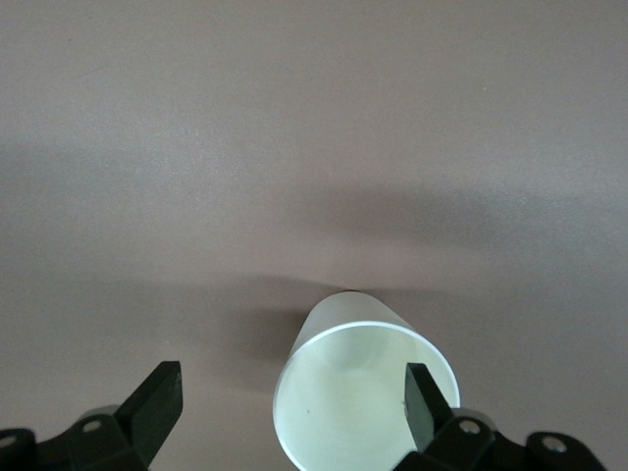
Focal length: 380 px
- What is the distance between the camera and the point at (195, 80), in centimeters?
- Depth: 21.8 cm.
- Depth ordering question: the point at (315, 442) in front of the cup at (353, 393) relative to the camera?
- yes
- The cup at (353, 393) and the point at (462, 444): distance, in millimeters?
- I'd say 133 mm.
